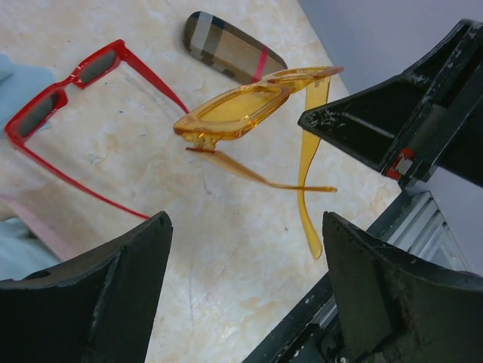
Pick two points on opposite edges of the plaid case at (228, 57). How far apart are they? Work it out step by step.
Actual size ≈ 6.1 cm
Endpoints: (220, 72), (243, 32)
Size in the image = √((243 − 220)² + (72 − 32)²) = 46 px
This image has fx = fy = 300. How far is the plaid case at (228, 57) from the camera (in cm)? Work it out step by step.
Distance = focal length × actual size ÷ size in the image = 300 × 6.1 ÷ 46 = 39.8 cm
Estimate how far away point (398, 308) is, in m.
0.07
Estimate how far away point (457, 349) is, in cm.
5.7
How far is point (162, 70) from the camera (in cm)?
36.2
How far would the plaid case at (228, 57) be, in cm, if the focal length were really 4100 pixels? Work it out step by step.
Distance = focal length × actual size ÷ size in the image = 4100 × 6.1 ÷ 46 = 543.7 cm
